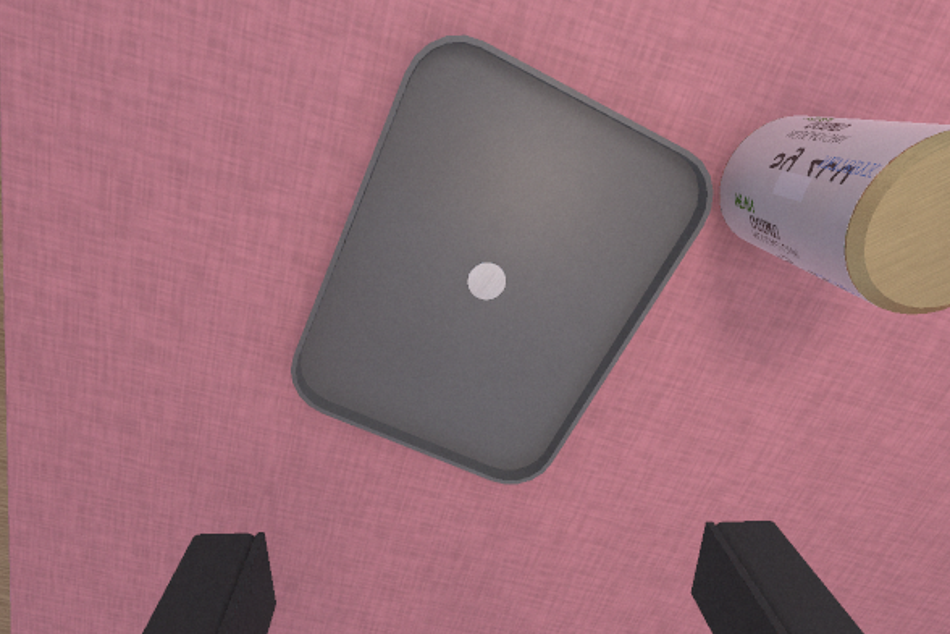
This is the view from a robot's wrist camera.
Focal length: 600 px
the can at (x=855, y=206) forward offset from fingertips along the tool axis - 0.120 meters.
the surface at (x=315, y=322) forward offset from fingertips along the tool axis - 0.242 meters.
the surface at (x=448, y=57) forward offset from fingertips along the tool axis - 0.239 meters.
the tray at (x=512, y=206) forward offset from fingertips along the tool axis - 0.238 meters.
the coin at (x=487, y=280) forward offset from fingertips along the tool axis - 0.236 meters.
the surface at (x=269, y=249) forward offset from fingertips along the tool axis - 0.246 meters.
